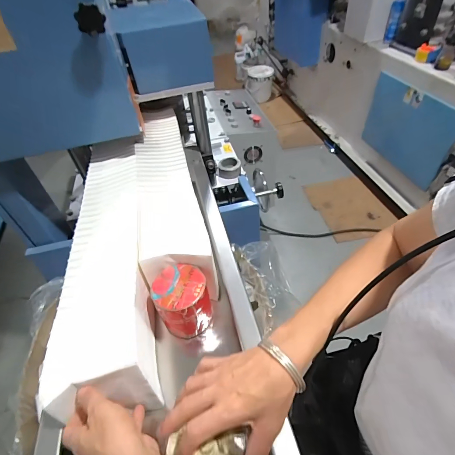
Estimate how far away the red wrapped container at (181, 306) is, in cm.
48.9
